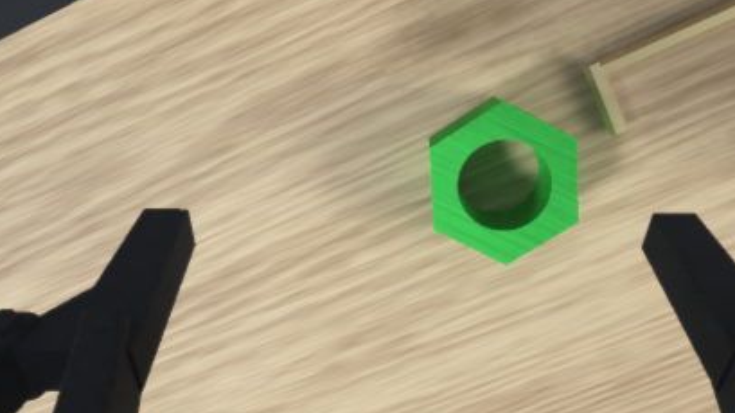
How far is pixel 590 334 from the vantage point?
0.20m

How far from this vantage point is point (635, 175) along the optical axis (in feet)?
0.60

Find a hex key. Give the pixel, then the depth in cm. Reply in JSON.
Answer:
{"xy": [665, 43], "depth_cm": 16.8}

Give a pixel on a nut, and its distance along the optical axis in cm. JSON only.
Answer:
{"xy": [520, 219], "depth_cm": 17.5}

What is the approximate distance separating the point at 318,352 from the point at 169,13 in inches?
4.45

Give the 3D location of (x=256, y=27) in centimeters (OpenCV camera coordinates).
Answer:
(-3.2, -5.1, 18.2)

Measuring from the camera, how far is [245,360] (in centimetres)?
20.8

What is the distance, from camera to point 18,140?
19.6 centimetres

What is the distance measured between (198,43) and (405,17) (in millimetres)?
60

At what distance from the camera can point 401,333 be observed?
201 millimetres

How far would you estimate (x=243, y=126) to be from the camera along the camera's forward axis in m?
0.19

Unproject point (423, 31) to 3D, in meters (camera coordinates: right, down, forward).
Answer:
(0.016, -0.050, 0.178)

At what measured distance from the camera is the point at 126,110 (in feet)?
0.63

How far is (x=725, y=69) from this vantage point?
0.17 metres
